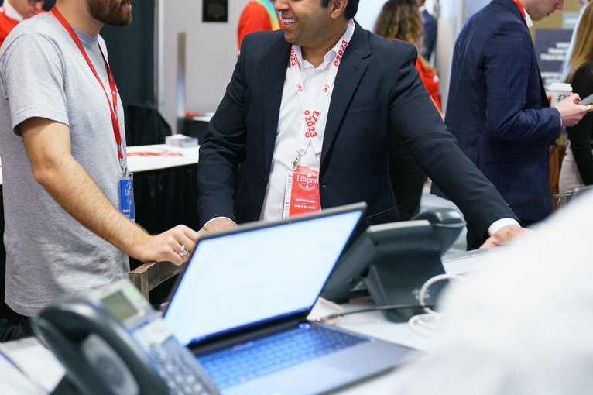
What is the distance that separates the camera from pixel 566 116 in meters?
3.53

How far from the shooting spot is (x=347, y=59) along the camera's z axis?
8.11 ft

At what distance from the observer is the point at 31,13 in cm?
567

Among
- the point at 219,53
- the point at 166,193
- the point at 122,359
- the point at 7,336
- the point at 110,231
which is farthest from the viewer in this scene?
the point at 219,53

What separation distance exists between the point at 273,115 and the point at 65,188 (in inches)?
25.2

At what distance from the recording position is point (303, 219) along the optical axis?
61.1 inches

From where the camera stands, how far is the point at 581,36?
4.68 m

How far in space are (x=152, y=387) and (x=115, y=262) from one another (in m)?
1.21

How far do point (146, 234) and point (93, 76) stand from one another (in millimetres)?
519

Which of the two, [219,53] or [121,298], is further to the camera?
[219,53]

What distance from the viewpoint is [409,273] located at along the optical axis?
190 cm

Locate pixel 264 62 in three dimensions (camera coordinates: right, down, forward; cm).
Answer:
(-9, -39, 253)

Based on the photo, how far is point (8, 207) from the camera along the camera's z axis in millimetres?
2334

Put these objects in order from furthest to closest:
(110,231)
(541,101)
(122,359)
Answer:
(541,101) → (110,231) → (122,359)

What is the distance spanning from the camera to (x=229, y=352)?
1.55 metres

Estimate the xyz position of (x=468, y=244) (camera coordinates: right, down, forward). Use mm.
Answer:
(674, 183, 3476)

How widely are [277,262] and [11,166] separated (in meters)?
1.01

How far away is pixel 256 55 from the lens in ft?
8.41

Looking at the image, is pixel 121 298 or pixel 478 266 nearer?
pixel 121 298

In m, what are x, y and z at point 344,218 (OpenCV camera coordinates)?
(0.09, 0.04, 1.67)

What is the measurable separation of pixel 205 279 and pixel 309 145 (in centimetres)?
103

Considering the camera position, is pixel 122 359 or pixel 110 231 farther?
pixel 110 231

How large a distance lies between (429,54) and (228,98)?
258 inches
